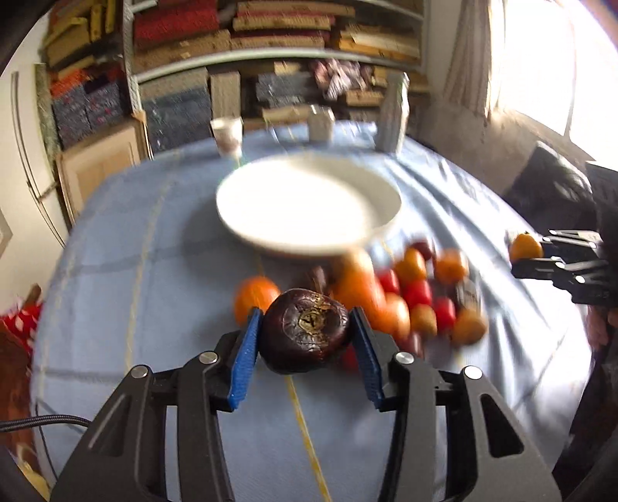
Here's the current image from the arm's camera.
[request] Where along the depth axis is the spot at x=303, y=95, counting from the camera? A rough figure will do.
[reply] 119 centimeters, roughly.
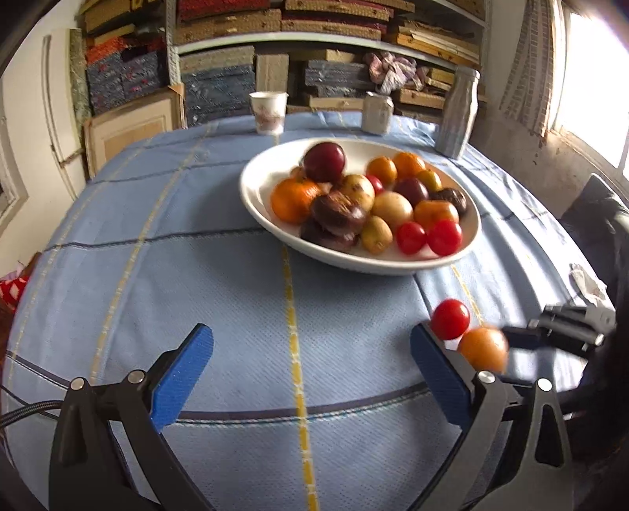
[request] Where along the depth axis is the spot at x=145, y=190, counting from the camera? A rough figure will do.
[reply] 28 centimeters, roughly.
